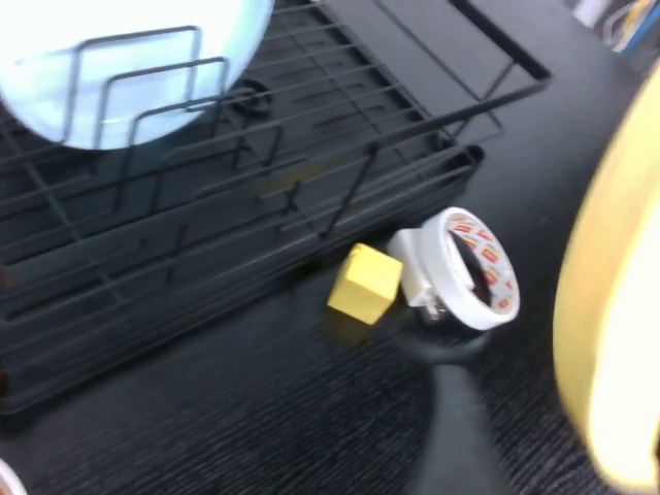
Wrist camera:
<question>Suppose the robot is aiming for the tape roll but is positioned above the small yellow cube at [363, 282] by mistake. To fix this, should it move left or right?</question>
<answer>right</answer>
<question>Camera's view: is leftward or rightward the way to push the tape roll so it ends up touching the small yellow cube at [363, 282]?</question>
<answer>leftward</answer>
